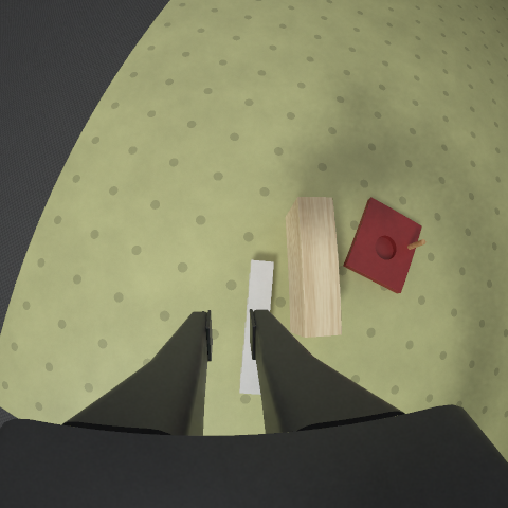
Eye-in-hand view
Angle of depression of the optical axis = 79°
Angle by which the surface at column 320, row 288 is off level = 0°
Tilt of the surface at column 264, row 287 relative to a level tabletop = 0°
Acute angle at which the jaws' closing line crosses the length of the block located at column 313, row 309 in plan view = 89°
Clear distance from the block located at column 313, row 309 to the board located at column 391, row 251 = 3 cm
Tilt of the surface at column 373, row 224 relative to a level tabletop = 0°
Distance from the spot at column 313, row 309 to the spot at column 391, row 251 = 14 cm
